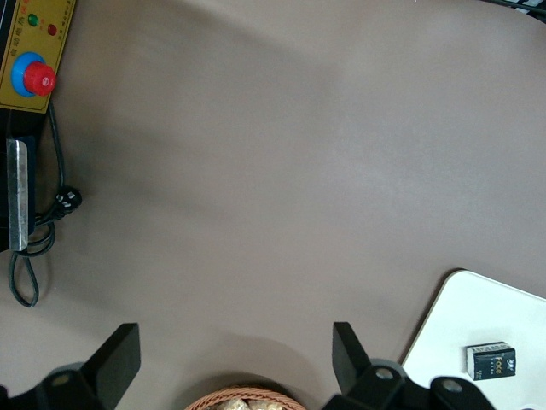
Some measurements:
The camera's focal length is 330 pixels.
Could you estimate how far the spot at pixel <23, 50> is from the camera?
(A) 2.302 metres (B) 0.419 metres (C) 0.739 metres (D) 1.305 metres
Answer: B
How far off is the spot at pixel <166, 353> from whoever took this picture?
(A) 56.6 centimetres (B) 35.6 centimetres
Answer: A
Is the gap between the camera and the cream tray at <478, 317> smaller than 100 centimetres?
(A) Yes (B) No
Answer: A
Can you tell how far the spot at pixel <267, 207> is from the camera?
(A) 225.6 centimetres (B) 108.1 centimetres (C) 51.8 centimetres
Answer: C
